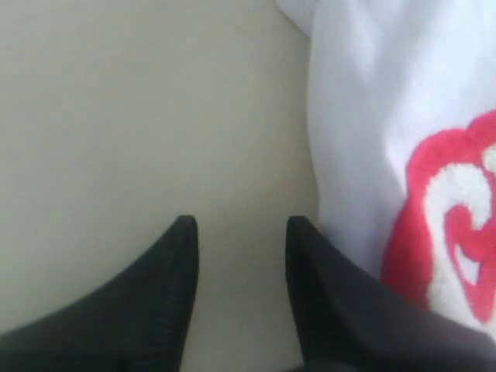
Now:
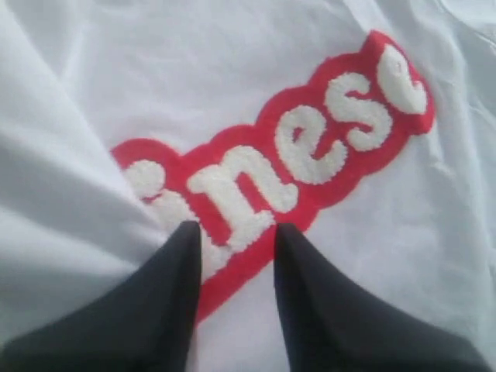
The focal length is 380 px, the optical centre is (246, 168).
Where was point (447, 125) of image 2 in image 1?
out of view
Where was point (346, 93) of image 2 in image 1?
out of view
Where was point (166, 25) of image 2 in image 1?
out of view
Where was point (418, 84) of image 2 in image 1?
out of view
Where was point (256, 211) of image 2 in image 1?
out of view
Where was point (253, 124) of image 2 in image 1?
out of view
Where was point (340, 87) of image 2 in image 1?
out of view
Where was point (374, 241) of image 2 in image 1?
out of view
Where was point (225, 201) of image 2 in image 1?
out of view
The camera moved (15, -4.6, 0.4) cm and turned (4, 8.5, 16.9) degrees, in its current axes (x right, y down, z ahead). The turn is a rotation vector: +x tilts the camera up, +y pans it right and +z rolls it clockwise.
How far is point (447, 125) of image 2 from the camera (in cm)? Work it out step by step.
Match in image 1: out of view, so can't triangulate
Depth: about 22.4 cm
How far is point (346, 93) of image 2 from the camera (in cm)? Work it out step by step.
Match in image 1: out of view, so can't triangulate
Depth: about 21.1 cm
